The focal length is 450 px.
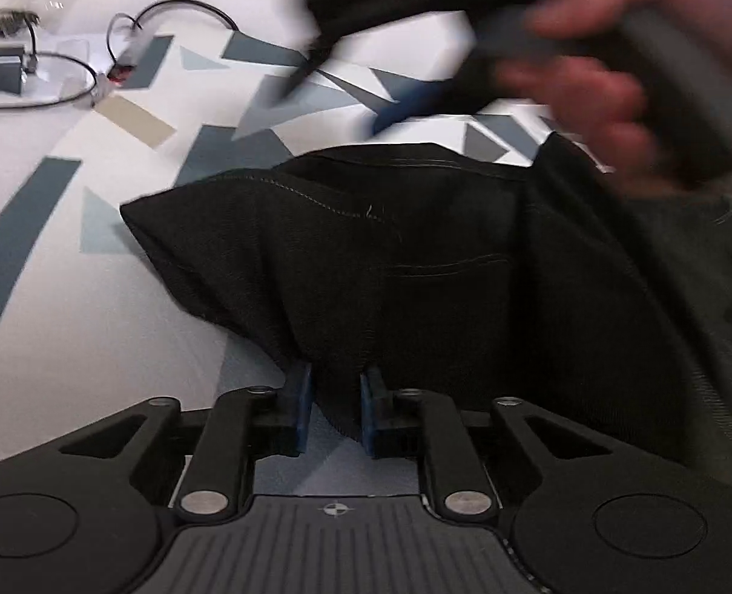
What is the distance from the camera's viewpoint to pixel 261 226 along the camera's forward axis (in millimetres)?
168

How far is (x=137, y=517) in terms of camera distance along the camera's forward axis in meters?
0.054

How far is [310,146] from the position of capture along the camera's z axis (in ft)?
1.095

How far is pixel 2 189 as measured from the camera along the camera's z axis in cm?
17.8

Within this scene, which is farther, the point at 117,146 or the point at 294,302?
the point at 117,146

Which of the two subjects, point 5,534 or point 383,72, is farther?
point 383,72

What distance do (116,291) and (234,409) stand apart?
4.62 inches

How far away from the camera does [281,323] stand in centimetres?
16.1

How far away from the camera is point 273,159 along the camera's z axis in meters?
0.305

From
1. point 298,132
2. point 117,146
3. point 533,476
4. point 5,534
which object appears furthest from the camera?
point 298,132

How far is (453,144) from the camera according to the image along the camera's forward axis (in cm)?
42.6

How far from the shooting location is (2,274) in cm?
14.9

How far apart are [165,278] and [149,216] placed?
29 mm

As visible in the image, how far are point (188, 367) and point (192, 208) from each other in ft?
0.213

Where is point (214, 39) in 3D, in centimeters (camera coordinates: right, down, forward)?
(-17.8, -30.5, 45.5)

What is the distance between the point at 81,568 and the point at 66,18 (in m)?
0.634

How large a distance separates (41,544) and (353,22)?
0.581 ft

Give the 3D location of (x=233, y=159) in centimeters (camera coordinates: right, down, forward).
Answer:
(-9.0, -9.3, 29.0)

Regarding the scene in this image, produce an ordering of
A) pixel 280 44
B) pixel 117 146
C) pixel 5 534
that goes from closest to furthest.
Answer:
pixel 5 534 < pixel 117 146 < pixel 280 44

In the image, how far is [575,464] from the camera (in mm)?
69

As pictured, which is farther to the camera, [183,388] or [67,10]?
[67,10]

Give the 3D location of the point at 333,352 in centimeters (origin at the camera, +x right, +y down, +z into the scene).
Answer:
(-1.1, 1.9, 15.1)

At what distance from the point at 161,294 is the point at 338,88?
353 mm
